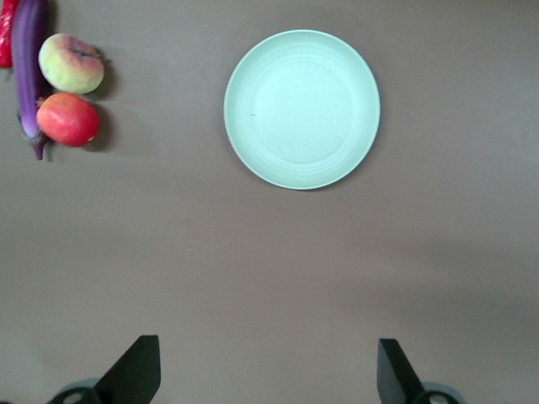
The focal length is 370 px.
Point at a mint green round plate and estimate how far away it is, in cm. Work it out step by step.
Pixel: (301, 103)
Opposite edges: (302, 30), (302, 189)
Size in the image = 189 - 30 = 159 px
Actual size ~ 23.0 cm
Distance from the camera = focal length * actual size / size in the image = 370 * 23.0 / 159 = 53.5 cm
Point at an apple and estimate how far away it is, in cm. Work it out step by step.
Pixel: (71, 65)
Opposite edges: (58, 89), (82, 41)
Size in the image = sqrt((82 - 58)**2 + (89 - 41)**2) = 54 px
Actual size ~ 7.8 cm
Distance from the camera = focal length * actual size / size in the image = 370 * 7.8 / 54 = 53.4 cm
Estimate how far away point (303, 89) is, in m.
0.55
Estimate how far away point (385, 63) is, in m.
0.54
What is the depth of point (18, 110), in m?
0.58
